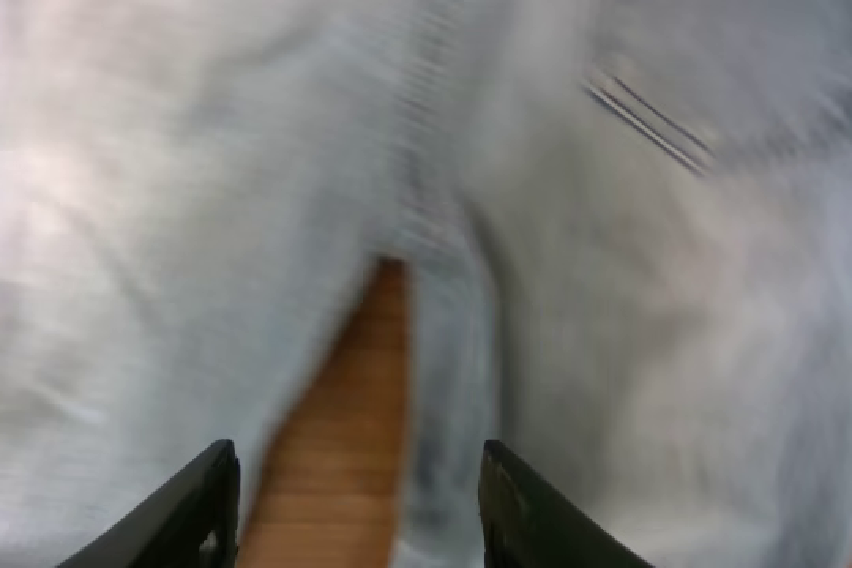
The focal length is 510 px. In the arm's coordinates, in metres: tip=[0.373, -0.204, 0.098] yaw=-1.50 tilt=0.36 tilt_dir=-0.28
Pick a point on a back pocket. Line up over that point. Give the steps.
Back pocket: pixel (732, 76)
Spot straight below the gripper: (326, 340)
Error right in the picture ≈ 0.166 m
Error up in the picture ≈ 0.108 m
Picture right, in the arm's axes = (cos(yaw), sin(yaw)) = (cos(-1.50), sin(-1.50)) = (0.071, -0.997)
Picture up, in the arm's axes = (-sin(yaw), cos(yaw)) = (0.997, 0.071)
Move = error right × picture right + error up × picture up = 0.166 × (0.071, -0.997) + 0.108 × (0.997, 0.071) = (0.119, -0.158) m
Goal = tip + move = (0.373, -0.204) + (0.119, -0.158) = (0.492, -0.362) m
Distance to move = √(0.119² + (-0.158)²) = 0.198 m
Lined up already (within 0.02 m)? 0.198 ≥ 0.02, so no
